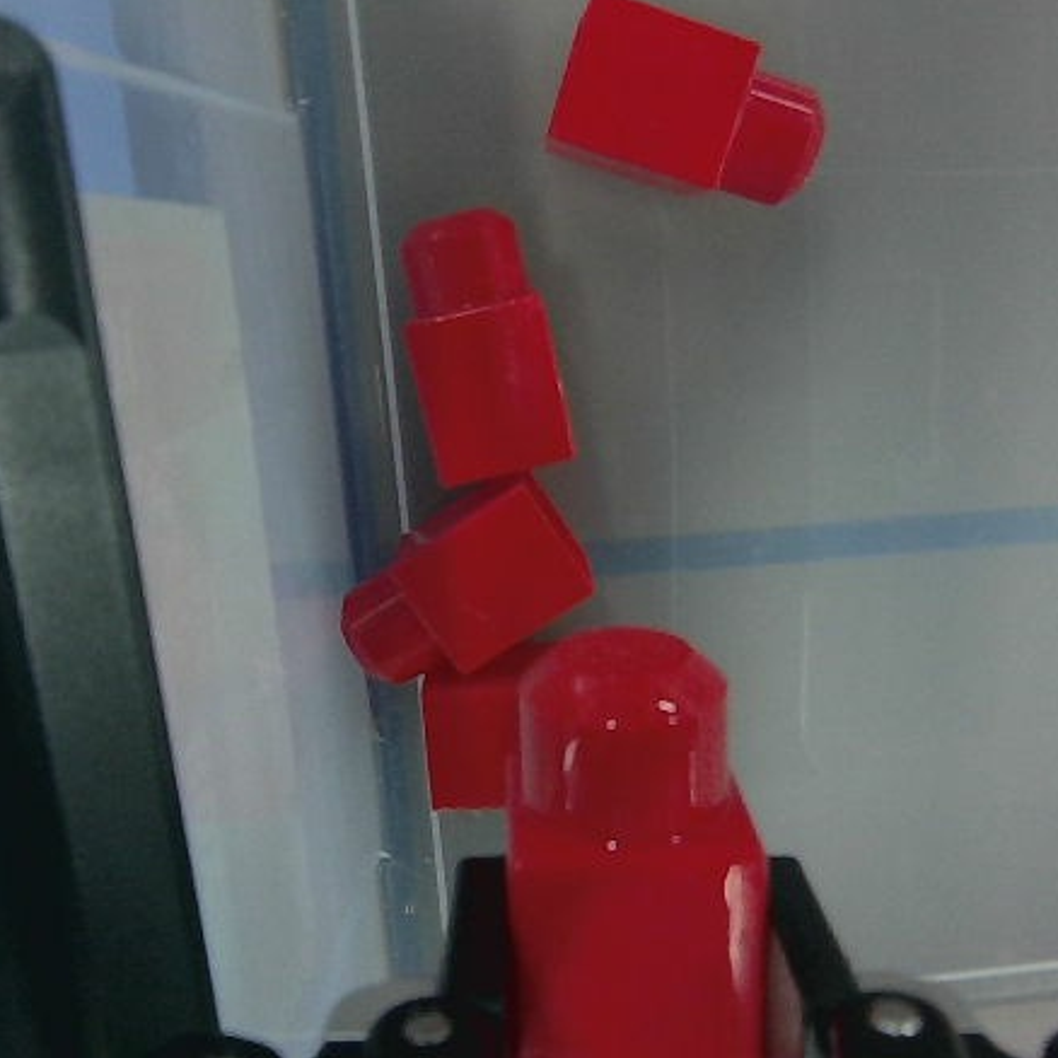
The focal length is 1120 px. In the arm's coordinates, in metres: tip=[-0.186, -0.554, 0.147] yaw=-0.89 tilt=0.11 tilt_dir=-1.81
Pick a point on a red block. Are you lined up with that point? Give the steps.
Red block: pixel (619, 882)
Spot straight below the gripper: (627, 925)
Error right in the image ≈ -0.004 m
Error up in the image ≈ 0.019 m
Image right, in the arm's axes = (cos(yaw), sin(yaw)) = (cos(-0.89), sin(-0.89)) = (0.629, -0.777)
Image up, in the arm's axes = (-sin(yaw), cos(yaw)) = (0.777, 0.629)
Move = error right * image right + error up * image up = -0.004 * (0.629, -0.777) + 0.019 * (0.777, 0.629) = (0.012, 0.015) m
New position = tip + move = (-0.186, -0.554) + (0.012, 0.015) = (-0.174, -0.539) m
Length of the move = sqrt(0.012^2 + 0.015^2) = 0.019 m
Lined up (within 0.02 m)? 0.019 < 0.02, so yes
